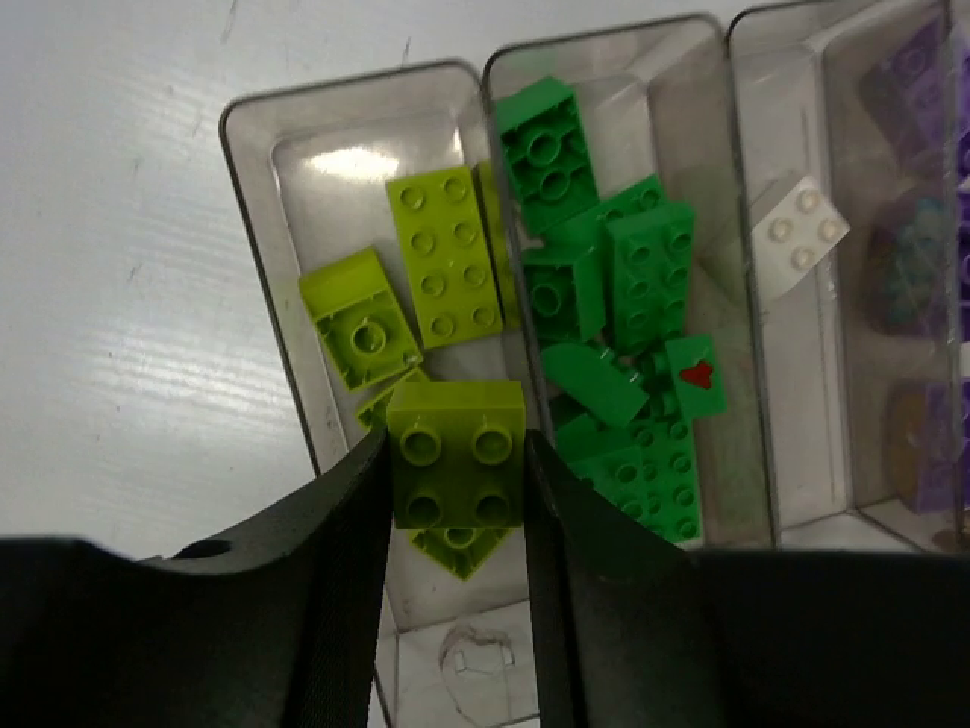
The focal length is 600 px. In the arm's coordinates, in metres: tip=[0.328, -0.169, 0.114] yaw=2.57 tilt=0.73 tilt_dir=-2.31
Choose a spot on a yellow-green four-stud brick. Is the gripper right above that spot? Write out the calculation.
Yellow-green four-stud brick: pixel (458, 454)
Where the gripper would land: (459, 438)
Error right in the picture ≈ -0.002 m
Error up in the picture ≈ 0.000 m
Picture right, in the arm's axes = (cos(yaw), sin(yaw)) = (cos(2.57), sin(2.57)) = (-0.841, 0.541)
Picture up, in the arm's axes = (-sin(yaw), cos(yaw)) = (-0.541, -0.841)
Move = error right * picture right + error up * picture up = -0.002 * (-0.841, 0.541) + 0.000 * (-0.541, -0.841) = (0.002, -0.001) m
Goal = tip + move = (0.328, -0.169) + (0.002, -0.001) = (0.330, -0.170) m
Length of the move = sqrt(0.002^2 + (-0.001)^2) = 0.002 m
Lined up (within 0.02 m)? 0.002 < 0.02, so yes
